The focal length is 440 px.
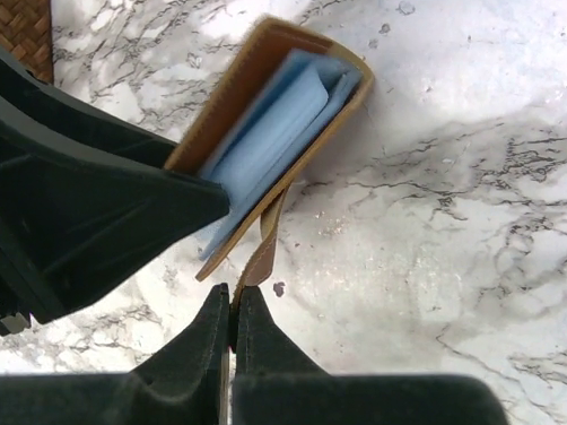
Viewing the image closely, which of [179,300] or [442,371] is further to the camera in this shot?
[179,300]

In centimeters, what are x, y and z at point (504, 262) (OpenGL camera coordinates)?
(9.5, -2.2, -19.5)

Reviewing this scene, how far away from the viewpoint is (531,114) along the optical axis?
0.596 feet

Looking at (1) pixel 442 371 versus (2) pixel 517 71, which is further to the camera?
(1) pixel 442 371

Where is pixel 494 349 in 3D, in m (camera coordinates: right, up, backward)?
(0.096, -0.063, -0.203)

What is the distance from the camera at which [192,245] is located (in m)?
0.29

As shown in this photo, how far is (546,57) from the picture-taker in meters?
0.18

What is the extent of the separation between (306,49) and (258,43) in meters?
0.02

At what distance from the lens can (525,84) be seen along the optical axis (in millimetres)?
181

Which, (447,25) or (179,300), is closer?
(447,25)

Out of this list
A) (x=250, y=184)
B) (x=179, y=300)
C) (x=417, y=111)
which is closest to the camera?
(x=250, y=184)

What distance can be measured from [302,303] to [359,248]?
0.05 m

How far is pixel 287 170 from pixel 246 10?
11.2cm

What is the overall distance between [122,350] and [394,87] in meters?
0.28

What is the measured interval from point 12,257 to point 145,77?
0.18 m

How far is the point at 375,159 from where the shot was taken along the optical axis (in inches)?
8.51

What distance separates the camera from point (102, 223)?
0.519ft

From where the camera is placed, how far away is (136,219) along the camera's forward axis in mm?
165

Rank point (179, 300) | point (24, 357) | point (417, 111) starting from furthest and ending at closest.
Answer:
point (24, 357) > point (179, 300) > point (417, 111)

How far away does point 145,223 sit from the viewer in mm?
168

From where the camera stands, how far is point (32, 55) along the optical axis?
0.31m

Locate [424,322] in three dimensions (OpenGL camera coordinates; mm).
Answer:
(68, -54, -217)

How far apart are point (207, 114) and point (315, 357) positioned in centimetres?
15.3
